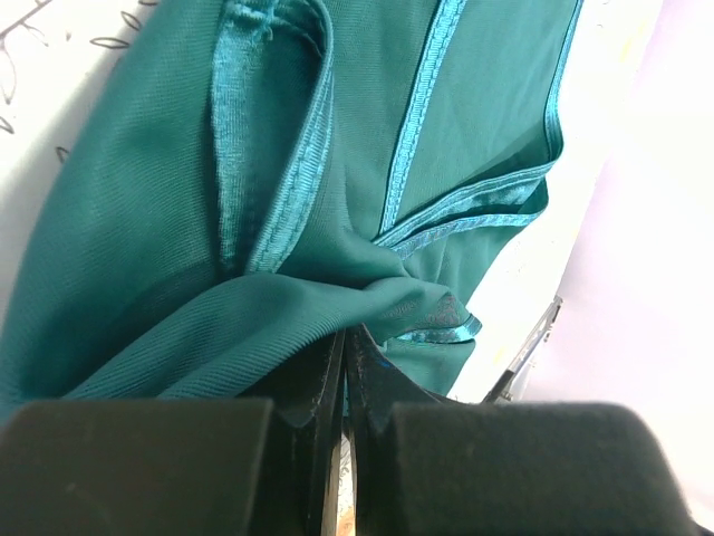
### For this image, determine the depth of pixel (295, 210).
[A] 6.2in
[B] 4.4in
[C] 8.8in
[B]

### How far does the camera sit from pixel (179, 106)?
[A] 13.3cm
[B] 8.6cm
[B]

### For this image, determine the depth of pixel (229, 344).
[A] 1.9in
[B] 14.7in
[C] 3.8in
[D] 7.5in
[C]

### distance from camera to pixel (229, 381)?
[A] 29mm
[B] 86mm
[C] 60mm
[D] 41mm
[B]

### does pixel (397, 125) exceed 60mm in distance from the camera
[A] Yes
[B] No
[A]

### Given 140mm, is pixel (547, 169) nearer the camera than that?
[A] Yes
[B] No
[B]

